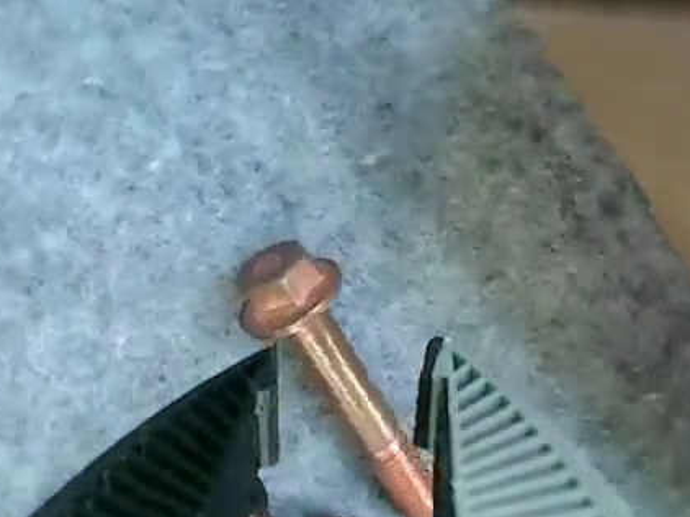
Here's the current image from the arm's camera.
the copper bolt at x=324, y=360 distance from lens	135 mm
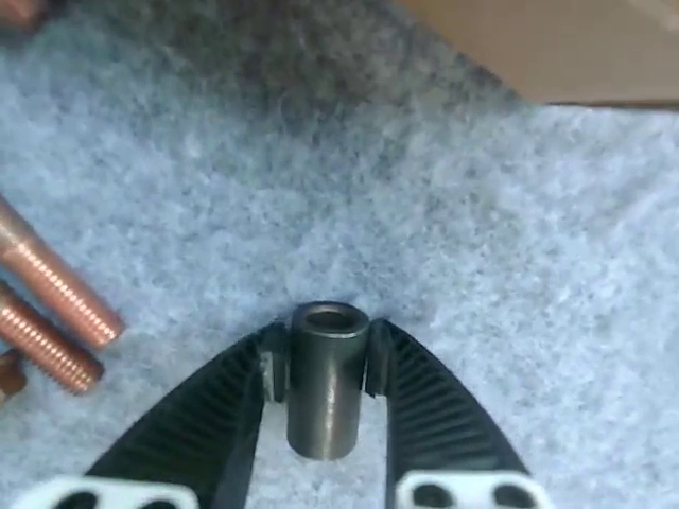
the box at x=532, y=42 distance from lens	70 mm
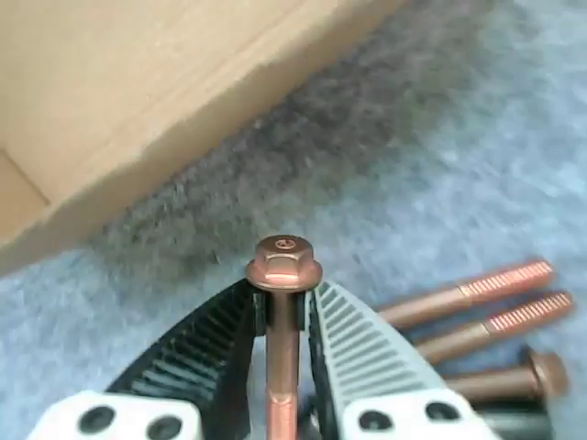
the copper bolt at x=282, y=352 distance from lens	117 mm
